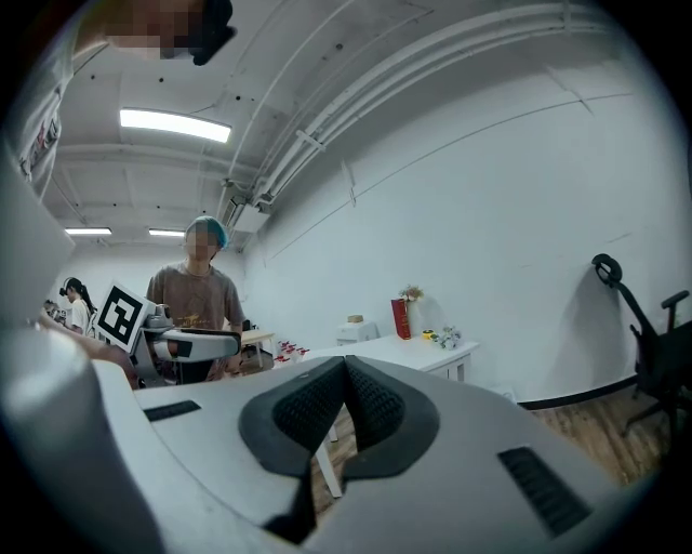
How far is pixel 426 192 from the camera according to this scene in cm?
121.6

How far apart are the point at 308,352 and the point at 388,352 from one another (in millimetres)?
592

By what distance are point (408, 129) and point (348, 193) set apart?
0.96 meters

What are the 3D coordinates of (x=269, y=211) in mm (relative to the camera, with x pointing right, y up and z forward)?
(-1506, 1269, 3015)

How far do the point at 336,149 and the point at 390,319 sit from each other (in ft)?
7.63

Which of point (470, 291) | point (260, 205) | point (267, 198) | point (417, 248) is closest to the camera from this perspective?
point (470, 291)

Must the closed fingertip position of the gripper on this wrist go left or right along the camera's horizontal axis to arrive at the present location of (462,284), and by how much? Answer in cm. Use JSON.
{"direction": "right", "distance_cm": 87.6}

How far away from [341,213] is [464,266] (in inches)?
56.61

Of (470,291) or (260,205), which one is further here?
(260,205)

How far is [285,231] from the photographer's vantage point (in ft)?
9.52

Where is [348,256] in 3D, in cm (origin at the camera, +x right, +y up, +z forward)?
(4.8, 19.6, 182.6)

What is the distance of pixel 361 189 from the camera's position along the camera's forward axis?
1.70m

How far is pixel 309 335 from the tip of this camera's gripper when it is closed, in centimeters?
248.0

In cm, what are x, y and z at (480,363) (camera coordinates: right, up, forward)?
(101.3, -66.0, 91.6)

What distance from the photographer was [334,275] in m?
1.99

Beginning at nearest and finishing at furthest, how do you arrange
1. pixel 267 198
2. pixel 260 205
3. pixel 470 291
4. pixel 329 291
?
pixel 470 291 < pixel 329 291 < pixel 267 198 < pixel 260 205

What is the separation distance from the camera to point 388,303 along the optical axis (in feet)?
4.87

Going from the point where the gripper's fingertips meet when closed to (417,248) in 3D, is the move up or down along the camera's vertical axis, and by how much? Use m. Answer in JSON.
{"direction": "up", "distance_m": 0.271}

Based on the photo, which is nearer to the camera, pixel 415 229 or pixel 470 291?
pixel 470 291

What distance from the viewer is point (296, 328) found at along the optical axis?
2614 millimetres

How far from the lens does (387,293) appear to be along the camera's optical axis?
149.3cm

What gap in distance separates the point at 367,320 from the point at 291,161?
2271 millimetres

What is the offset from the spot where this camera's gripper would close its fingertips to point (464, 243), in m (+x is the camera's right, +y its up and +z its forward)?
(0.890, 0.276, 0.928)

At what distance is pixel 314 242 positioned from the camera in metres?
2.28

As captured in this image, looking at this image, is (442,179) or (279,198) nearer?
(442,179)

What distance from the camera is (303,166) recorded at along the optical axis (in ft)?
6.14

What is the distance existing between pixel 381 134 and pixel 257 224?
2.92 m
